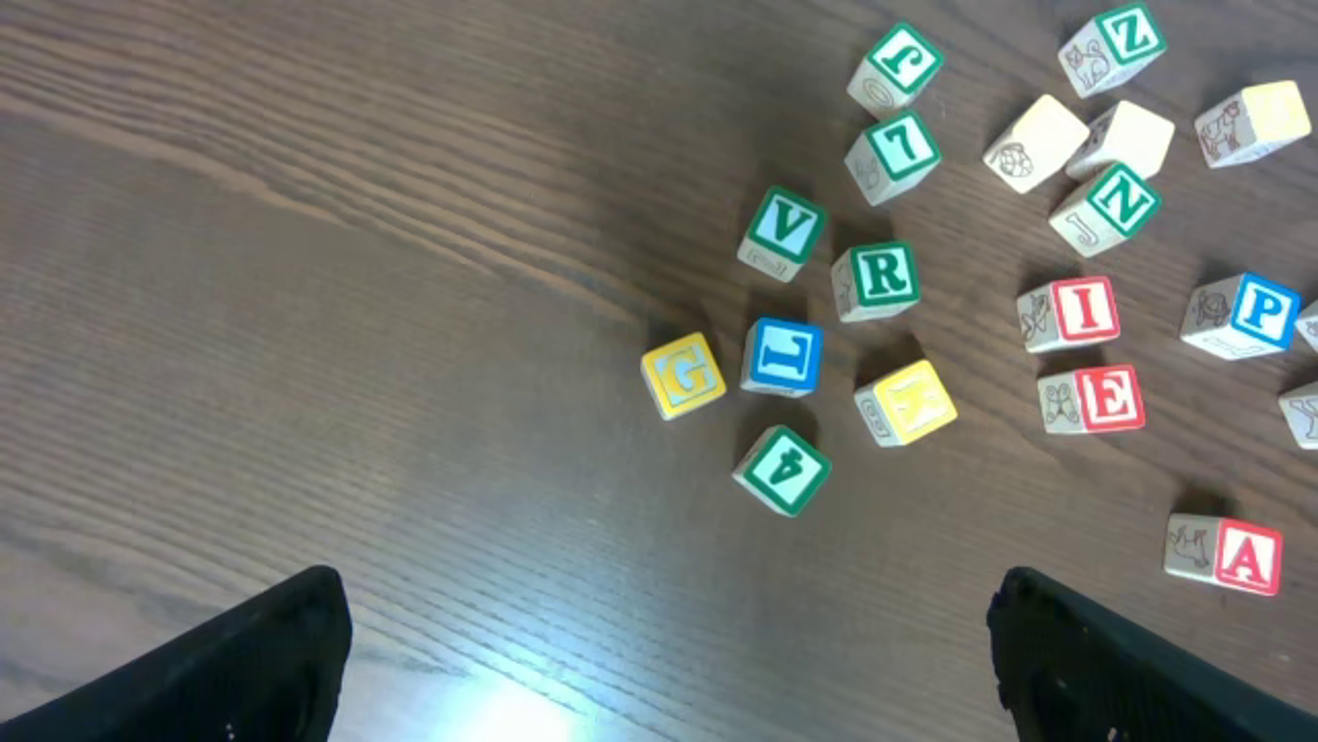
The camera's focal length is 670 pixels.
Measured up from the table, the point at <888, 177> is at 2.8 cm.
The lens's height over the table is 32.6 cm.
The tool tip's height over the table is 22.7 cm.
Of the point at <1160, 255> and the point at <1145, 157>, the point at <1160, 255> is lower.
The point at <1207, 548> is 2.5 cm above the table.
